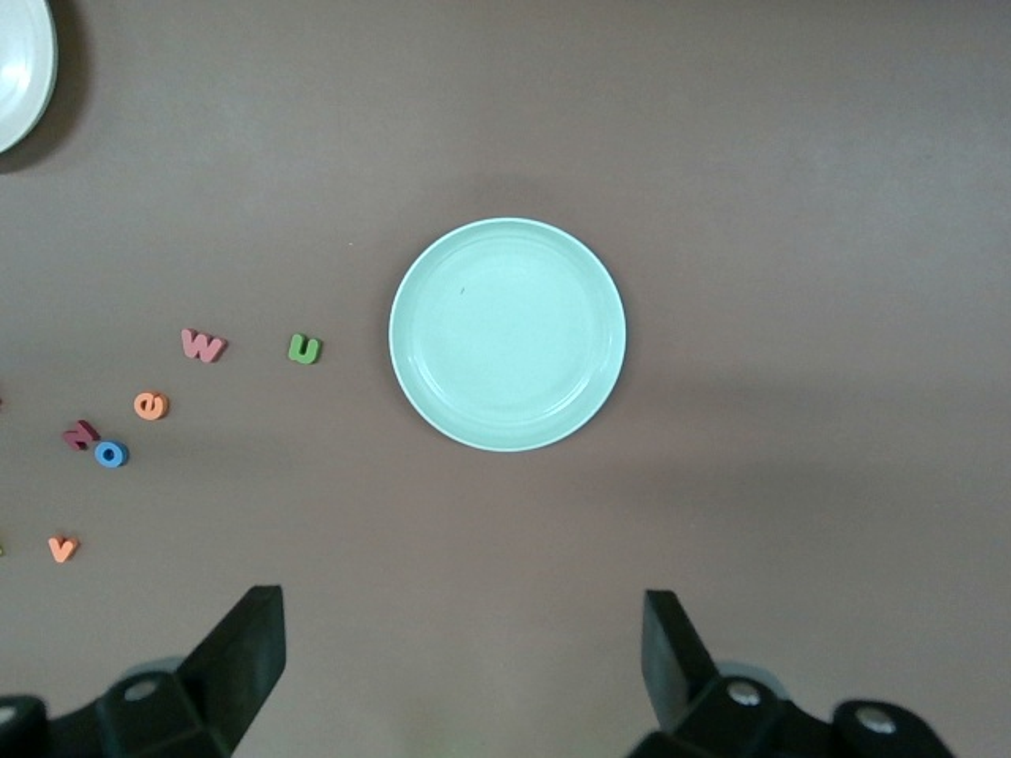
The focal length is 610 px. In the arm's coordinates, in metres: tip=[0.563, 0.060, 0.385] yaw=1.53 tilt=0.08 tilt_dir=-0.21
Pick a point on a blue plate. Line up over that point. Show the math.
Blue plate: pixel (507, 319)
Going straight down, the gripper lands at: (498, 363)
Error right in the picture ~ 0.008 m
Error up in the picture ~ 0.039 m
Picture right, in the arm's axes = (cos(yaw), sin(yaw)) = (cos(1.53), sin(1.53)) = (0.041, 0.999)
Picture up, in the arm's axes = (-sin(yaw), cos(yaw)) = (-0.999, 0.041)
Move = error right * picture right + error up * picture up = 0.008 * (0.041, 0.999) + 0.039 * (-0.999, 0.041) = (-0.039, 0.010) m
Goal = tip + move = (0.563, 0.060) + (-0.039, 0.010) = (0.524, 0.070) m
Length of the move = sqrt((-0.039)**2 + 0.010**2) = 0.040 m
Already lined up (within 0.02 m)? 0.040 >= 0.02, so no
